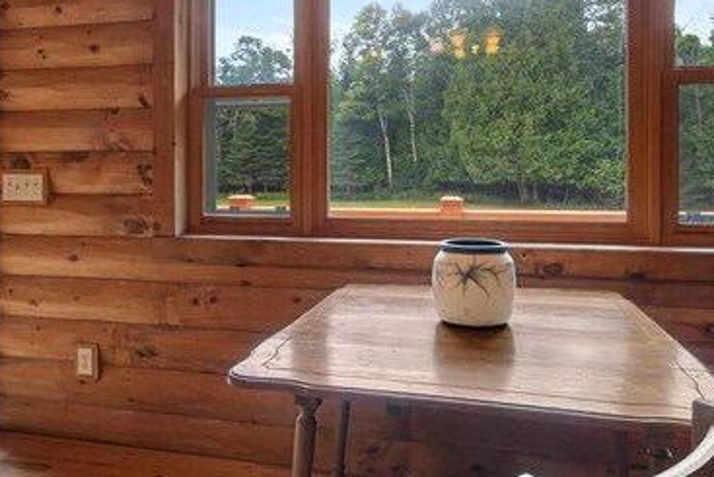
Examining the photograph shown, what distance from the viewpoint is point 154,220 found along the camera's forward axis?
232 cm

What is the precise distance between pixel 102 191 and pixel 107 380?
0.73 meters

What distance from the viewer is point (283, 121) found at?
2292mm

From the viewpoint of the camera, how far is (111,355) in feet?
7.97

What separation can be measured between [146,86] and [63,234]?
682 mm

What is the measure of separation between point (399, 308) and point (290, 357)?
459 mm

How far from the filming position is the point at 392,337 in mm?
1408

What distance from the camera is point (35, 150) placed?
2427mm

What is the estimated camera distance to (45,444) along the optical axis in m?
2.47

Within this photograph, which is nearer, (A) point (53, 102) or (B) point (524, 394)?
(B) point (524, 394)

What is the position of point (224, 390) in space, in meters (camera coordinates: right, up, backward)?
(-0.48, -0.54, -2.31)

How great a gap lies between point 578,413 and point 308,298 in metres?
1.29

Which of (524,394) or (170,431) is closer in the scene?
(524,394)

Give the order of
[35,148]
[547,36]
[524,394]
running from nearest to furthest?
[524,394]
[547,36]
[35,148]

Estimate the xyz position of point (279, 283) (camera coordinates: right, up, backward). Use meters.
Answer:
(-0.28, -0.15, -2.21)

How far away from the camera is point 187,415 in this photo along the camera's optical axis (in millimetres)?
2357

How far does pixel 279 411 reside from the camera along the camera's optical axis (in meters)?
2.25

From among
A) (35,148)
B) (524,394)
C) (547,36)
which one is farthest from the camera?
(35,148)

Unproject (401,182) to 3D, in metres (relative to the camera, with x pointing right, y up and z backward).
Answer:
(0.16, 0.21, -2.22)

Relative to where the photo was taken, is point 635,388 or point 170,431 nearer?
point 635,388

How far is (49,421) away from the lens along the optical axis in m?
2.53

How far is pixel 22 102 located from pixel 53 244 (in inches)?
22.9

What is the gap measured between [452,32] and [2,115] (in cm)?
181
